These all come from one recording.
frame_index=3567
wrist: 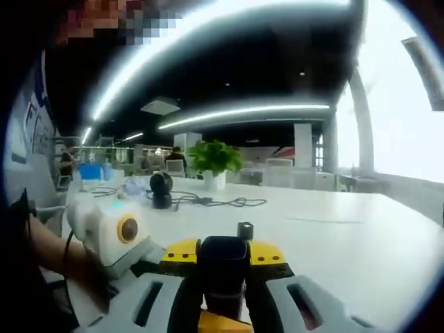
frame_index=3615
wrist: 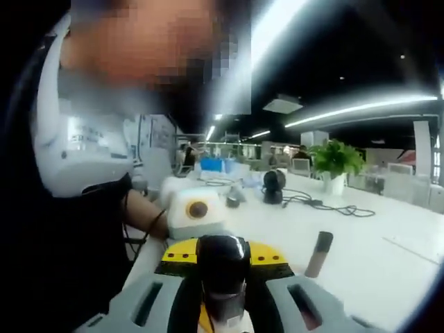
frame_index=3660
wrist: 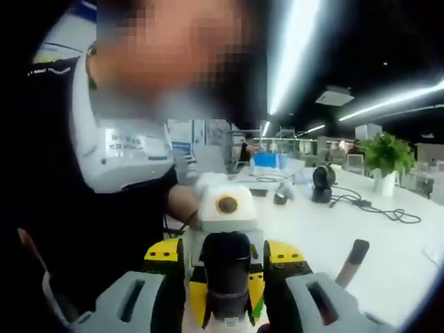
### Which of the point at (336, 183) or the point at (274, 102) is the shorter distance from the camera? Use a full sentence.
When the point at (336, 183) and the point at (274, 102) are compared by distance to the camera, the closer is the point at (336, 183).

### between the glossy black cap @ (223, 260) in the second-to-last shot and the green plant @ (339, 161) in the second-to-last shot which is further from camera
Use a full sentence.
As for the glossy black cap @ (223, 260) in the second-to-last shot and the green plant @ (339, 161) in the second-to-last shot, the farther away is the green plant.

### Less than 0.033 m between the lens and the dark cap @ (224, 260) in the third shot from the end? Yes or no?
No

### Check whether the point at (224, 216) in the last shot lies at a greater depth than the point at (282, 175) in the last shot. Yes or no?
No

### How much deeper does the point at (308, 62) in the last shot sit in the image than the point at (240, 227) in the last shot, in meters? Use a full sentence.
From the viewpoint, the point at (308, 62) in the last shot is farther than the point at (240, 227) in the last shot by approximately 1.82 m.

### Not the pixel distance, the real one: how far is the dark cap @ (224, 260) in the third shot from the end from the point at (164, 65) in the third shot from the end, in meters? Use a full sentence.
The estimated distance from the point at (164, 65) in the third shot from the end to the dark cap @ (224, 260) in the third shot from the end is 3.21 m.

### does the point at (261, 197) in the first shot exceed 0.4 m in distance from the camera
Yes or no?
Yes

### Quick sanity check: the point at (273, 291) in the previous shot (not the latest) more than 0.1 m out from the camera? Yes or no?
No

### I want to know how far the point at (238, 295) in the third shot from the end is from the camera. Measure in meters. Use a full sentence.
The distance from the camera to the point at (238, 295) in the third shot from the end is 0.08 m.

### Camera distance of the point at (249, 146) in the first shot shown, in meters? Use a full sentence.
Measured from the camera, the point at (249, 146) in the first shot shown is 5.30 m away.

